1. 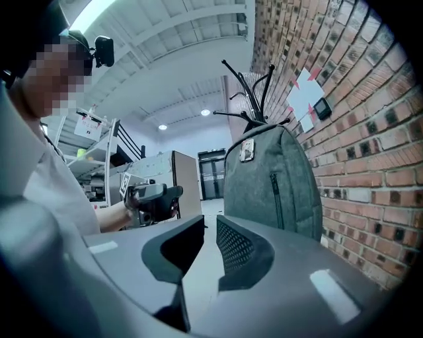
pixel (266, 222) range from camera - 0.198 m.
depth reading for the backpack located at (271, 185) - 0.204 m.
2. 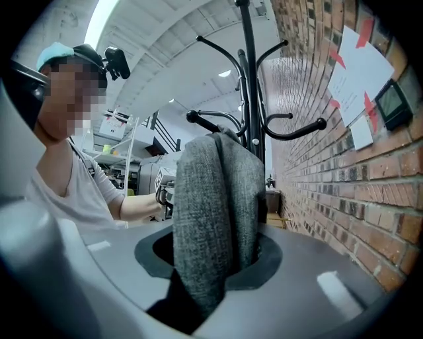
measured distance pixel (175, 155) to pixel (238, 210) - 2.176 m.
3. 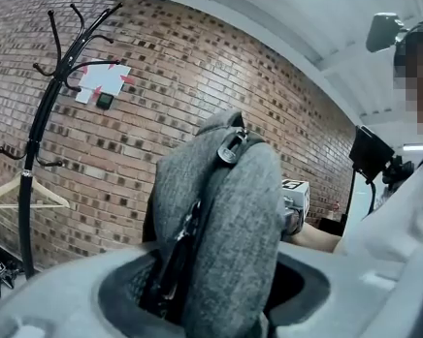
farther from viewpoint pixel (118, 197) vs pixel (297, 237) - Pixel (118, 197).
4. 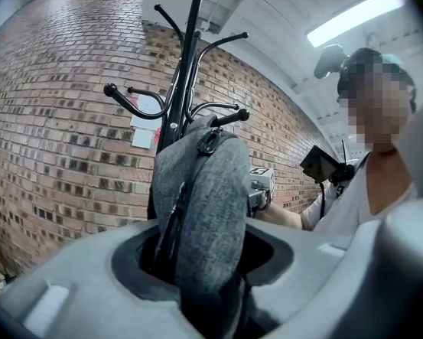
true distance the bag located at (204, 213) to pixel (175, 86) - 0.219 m.
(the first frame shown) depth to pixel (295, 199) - 0.163 m.
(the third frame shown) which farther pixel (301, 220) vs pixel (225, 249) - Pixel (301, 220).
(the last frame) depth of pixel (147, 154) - 0.497 m.
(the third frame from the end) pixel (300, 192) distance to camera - 0.743 m.
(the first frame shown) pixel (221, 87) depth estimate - 3.884 m.
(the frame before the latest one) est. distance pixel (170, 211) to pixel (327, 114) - 1.913 m.
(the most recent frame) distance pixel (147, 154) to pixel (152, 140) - 0.071 m.
